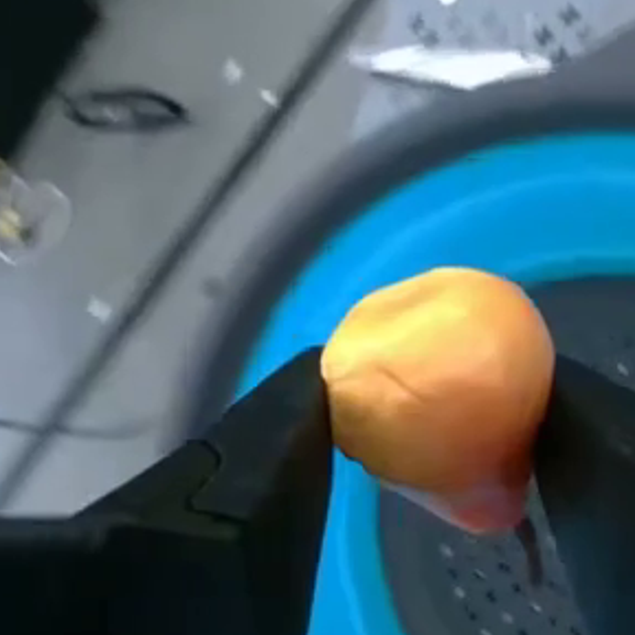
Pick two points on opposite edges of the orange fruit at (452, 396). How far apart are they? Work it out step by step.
True size ≈ 2.9 cm
Endpoints: (320, 368), (545, 416)
Size in the image = √((545 − 320)² + (416 − 368)²) = 230 px
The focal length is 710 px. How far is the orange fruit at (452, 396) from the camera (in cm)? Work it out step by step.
Depth = focal length × true size / size in the image = 710 × 2.9 / 230 = 9.0 cm
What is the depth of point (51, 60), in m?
2.24
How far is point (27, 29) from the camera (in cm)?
214.6
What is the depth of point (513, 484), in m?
0.10
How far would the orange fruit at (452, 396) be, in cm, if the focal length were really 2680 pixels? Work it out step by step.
Depth = focal length × true size / size in the image = 2680 × 2.9 / 230 = 33.8 cm
